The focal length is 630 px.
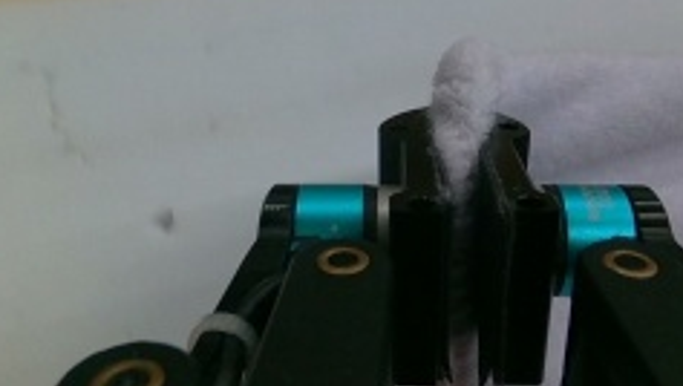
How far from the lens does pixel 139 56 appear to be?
0.20 meters

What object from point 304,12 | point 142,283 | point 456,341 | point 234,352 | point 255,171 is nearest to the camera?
point 234,352

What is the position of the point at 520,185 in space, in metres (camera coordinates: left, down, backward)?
(-0.024, -0.001, -0.082)

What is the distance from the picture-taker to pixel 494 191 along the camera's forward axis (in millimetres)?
83

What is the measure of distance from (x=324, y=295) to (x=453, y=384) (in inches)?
1.34

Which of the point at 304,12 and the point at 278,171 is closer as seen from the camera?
the point at 278,171

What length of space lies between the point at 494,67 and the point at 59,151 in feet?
0.39

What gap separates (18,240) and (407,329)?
0.11 meters

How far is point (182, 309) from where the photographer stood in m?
0.15

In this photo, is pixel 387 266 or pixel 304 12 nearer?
pixel 387 266

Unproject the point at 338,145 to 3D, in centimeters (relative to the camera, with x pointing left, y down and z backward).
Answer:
(0.0, -1.4, -18.5)

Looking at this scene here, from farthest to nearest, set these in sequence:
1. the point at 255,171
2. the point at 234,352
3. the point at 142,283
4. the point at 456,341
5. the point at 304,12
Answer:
1. the point at 304,12
2. the point at 255,171
3. the point at 142,283
4. the point at 456,341
5. the point at 234,352

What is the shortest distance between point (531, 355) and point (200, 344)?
4.2 centimetres

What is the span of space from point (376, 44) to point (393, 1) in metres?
0.03

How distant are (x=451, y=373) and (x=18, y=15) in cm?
18.0

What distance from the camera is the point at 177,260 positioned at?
0.521 ft

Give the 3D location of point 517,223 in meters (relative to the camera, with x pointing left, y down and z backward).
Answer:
(-0.022, 0.004, -0.077)

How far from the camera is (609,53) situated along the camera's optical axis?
0.23 metres

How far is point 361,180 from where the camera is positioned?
0.586 ft

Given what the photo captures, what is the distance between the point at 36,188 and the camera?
0.544 ft

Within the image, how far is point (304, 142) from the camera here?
0.18 metres

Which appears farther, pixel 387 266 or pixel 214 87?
pixel 214 87

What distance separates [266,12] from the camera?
0.703ft
